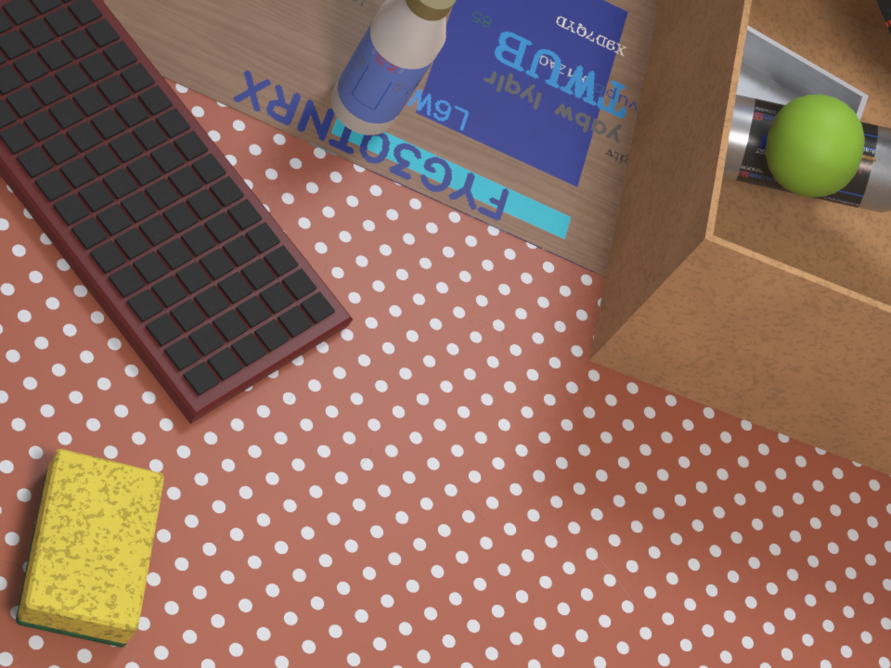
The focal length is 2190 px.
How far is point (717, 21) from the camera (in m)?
1.444
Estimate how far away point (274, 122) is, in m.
1.440
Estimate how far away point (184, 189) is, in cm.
137.3
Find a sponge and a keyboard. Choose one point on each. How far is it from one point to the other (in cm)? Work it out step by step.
Sponge: pixel (90, 548), depth ≈ 122.9 cm
Keyboard: pixel (149, 208), depth ≈ 135.8 cm
Gap in the image plane ≈ 19.9 cm
Depth gap = 135.8 − 122.9 = 12.9 cm
Distance = √(gap in the image plane² + depth gap²) = √(19.9² + 12.9²) = 23.7 cm
